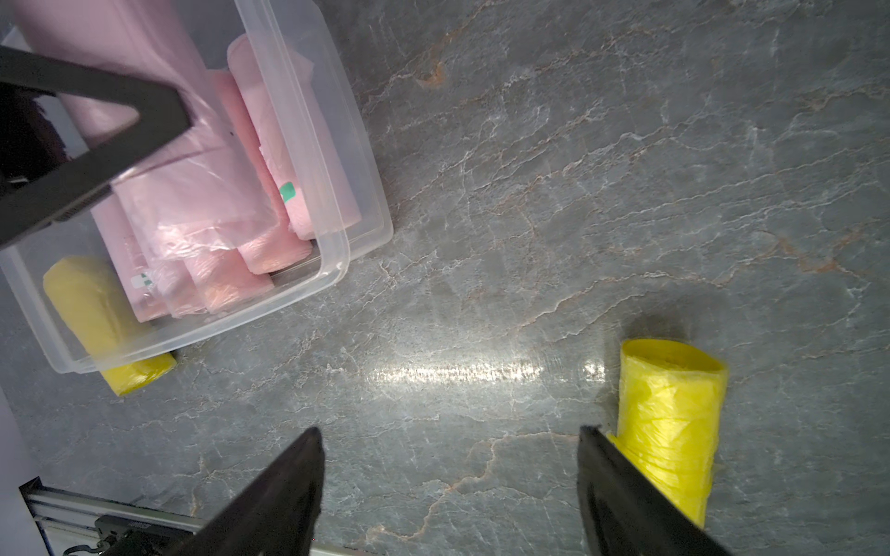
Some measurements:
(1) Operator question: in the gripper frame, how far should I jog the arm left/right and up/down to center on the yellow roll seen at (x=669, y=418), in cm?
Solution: right: 11.9; down: 5.4
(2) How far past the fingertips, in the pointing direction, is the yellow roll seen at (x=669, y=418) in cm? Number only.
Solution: 5.6
